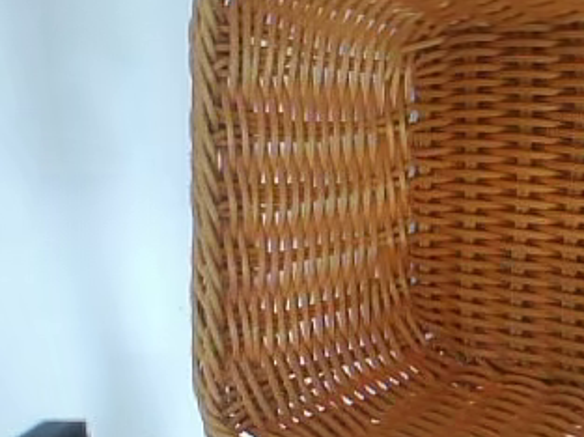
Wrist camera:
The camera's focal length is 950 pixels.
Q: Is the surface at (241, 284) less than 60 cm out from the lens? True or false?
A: true
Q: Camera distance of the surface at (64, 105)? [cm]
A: I'd estimate 59.3 cm.
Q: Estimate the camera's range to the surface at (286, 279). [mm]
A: Roughly 338 mm from the viewpoint.
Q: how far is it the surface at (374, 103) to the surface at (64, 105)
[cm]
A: About 29.5 cm apart.
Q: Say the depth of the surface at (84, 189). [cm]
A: Roughly 57.9 cm from the viewpoint.
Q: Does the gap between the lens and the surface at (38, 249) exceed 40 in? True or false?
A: false
